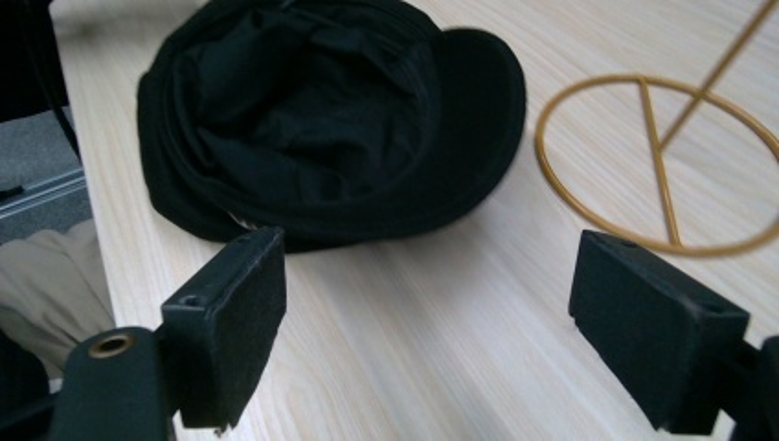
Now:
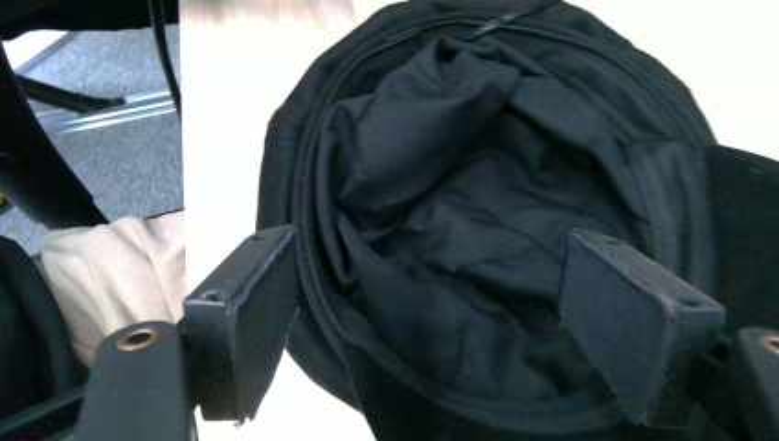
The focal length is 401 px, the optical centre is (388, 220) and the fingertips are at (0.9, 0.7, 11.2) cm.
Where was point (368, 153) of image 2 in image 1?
[208, 78]
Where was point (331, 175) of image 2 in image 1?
[185, 100]
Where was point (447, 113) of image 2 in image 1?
[258, 44]
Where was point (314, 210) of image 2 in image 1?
[177, 123]
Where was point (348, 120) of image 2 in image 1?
[191, 63]
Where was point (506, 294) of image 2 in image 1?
[324, 151]
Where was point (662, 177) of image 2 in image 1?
[416, 66]
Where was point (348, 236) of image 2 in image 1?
[206, 136]
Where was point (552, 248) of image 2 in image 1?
[355, 123]
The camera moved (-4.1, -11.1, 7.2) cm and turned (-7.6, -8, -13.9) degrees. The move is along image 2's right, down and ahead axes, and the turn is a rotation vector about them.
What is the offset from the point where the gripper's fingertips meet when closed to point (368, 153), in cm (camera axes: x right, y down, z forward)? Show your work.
Match in image 1: (208, 78)
Lens distortion: small
Corrected for the turn = (208, 78) rotated by (7.6, 8, 13.9) degrees = (308, -11)
Disparity in y = -11 - 153 = -164 px
Pixels from centre = -11 - 220 = -231 px
Depth = (focal length * move down - pixels from centre * move ahead) / disparity = (401 * (-11.1) - (-231) * 7.2) / (-164) = (-4451.1 - (-1663.2)) / (-164) = -2787.9 / (-164) = 17.0 cm
Right of the camera = (x - centre x) * depth / focal length = (368 - 388) * 17.0 / 401 = -0.8 cm
Down from the camera = (y - centre y) * depth / focal length = (153 - 220) * 17.0 / 401 = -2.8 cm
From the fingertips = (right, down, depth) - fingertips = (-0.8, -2.8, 17.0) - (0.9, 0.7, 11.2) = (-1.7, -3.5, 5.8) cm
Is that point where the fingertips would close? no
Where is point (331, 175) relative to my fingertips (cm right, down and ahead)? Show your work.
Match in image 1: (185, 100)
Lens distortion: small
Corrected for the turn = (185, 100) rotated by (7.6, 8, 13.9) degrees = (282, 8)
Disparity in y = 8 - 175 = -167 px
Pixels from centre = 8 - 220 = -212 px
Depth = (focal length * move down - pixels from centre * move ahead) / disparity = (401 * (-11.1) - (-212) * 7.2) / (-167) = (-4451.1 - (-1526.4)) / (-167) = -2924.7 / (-167) = 17.5 cm
Right of the camera = (x - centre x) * depth / focal length = (331 - 388) * 17.5 / 401 = -2.5 cm
Down from the camera = (y - centre y) * depth / focal length = (175 - 220) * 17.5 / 401 = -2.0 cm
From the fingertips = (right, down, depth) - fingertips = (-2.5, -2.0, 17.5) - (0.9, 0.7, 11.2) = (-3.4, -2.7, 6.3) cm
Is that point where the fingertips would close? no
